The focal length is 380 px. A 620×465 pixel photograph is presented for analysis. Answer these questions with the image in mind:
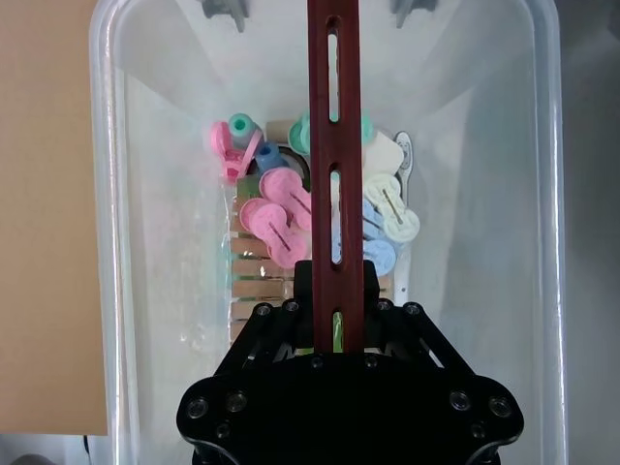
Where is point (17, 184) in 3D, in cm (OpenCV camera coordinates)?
(-29.9, -5.0, 38.8)

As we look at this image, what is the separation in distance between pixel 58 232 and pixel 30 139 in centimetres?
9.7

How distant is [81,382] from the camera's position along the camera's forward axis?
448 millimetres

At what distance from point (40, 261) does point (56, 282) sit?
0.028m

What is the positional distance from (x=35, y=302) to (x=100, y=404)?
144 mm

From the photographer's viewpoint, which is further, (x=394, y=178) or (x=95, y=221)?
(x=95, y=221)

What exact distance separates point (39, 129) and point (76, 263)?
0.463 ft

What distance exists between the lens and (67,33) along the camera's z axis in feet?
1.148

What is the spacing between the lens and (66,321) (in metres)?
0.427

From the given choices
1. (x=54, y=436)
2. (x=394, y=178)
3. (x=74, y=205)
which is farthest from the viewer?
(x=54, y=436)

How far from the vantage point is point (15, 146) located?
1.239 ft

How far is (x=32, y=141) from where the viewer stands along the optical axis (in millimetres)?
376

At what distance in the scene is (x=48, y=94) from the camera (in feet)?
1.196

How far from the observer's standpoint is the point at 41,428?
1.526ft

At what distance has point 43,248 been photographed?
405 millimetres

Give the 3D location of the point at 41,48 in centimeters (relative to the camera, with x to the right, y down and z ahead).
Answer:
(-25.1, -17.3, 35.4)

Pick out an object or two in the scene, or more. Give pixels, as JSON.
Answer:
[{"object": "open basket", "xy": [175, 243]}, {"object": "handle", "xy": [336, 145]}]

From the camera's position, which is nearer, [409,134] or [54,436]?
[409,134]
